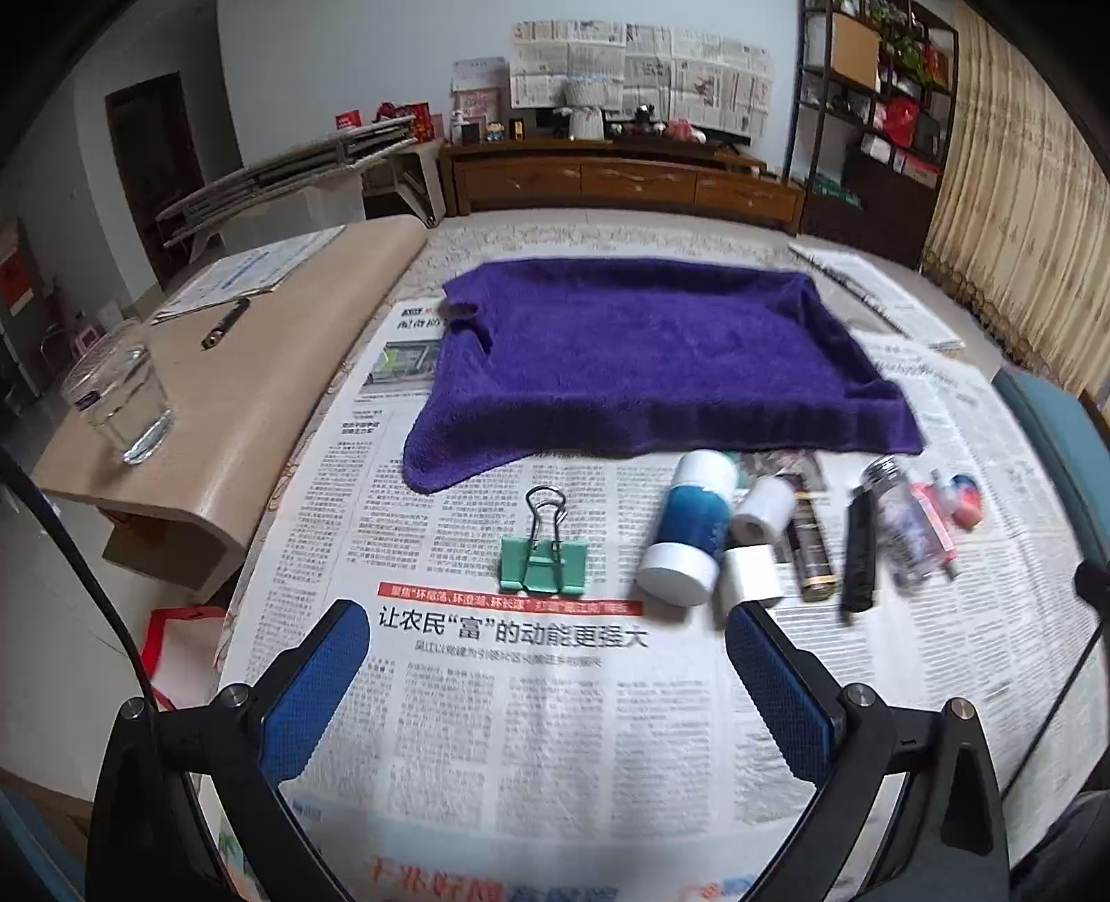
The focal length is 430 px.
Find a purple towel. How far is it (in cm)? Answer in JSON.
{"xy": [615, 358], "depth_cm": 31.1}
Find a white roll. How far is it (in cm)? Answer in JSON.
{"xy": [761, 521], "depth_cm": 19.6}
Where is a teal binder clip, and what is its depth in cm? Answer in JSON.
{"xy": [533, 565], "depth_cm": 20.2}
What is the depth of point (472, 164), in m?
1.592
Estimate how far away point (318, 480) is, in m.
0.253
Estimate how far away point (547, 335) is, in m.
0.331
